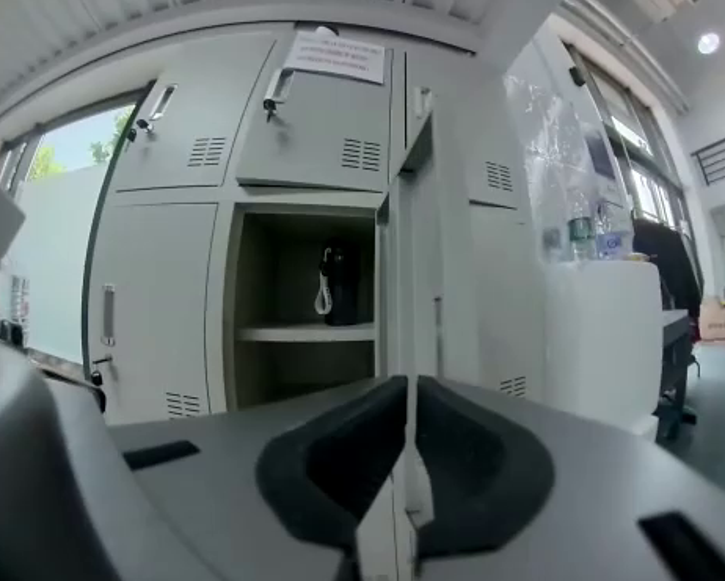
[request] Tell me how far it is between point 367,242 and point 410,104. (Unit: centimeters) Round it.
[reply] 32
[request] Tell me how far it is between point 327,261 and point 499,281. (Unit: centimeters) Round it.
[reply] 35
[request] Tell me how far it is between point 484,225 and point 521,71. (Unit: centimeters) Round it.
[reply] 168
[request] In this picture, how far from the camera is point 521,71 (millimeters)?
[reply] 970
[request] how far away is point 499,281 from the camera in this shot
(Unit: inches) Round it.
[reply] 15
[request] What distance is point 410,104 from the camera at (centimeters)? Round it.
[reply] 40
